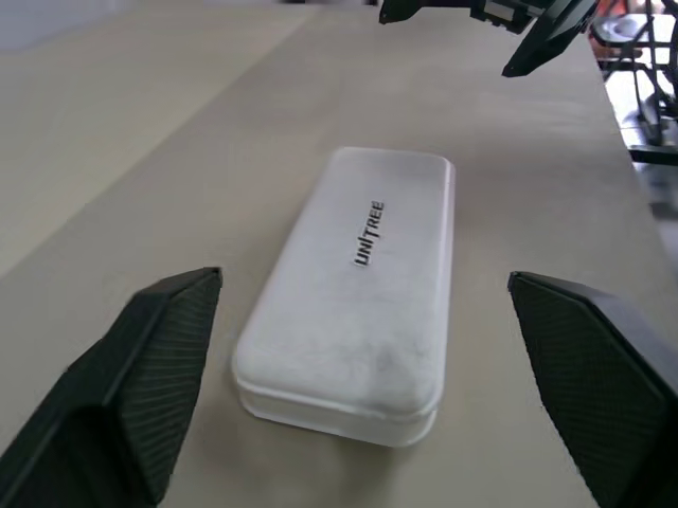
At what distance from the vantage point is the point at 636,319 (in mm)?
69

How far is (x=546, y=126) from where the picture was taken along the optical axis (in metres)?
0.328

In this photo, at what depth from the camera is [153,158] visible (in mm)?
315

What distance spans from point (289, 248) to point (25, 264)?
16.6cm

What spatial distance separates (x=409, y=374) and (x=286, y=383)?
41 mm

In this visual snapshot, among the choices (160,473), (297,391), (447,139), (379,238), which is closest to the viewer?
(160,473)

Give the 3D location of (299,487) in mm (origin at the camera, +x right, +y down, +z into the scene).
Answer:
(-12, 78, 142)

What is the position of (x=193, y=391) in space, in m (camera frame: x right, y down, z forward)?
(-0.028, 0.026, 0.082)

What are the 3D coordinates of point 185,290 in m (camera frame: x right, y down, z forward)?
(-0.028, 0.006, 0.080)

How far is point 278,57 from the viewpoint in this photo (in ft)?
1.502

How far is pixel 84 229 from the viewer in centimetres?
25.8

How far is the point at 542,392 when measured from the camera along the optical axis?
0.085 metres

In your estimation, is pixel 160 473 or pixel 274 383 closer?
pixel 160 473

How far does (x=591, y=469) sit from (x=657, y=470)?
0.49 inches

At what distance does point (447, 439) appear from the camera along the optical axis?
150 millimetres

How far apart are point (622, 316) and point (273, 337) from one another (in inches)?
4.31

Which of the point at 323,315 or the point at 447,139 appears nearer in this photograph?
the point at 323,315

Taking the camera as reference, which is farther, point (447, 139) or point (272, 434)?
point (447, 139)

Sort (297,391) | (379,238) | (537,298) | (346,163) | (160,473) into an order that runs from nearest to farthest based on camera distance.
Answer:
(160,473) < (537,298) < (297,391) < (379,238) < (346,163)

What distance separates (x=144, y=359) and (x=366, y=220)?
0.472ft

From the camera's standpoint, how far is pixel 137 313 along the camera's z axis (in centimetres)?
7.0

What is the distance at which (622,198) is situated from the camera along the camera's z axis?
260mm
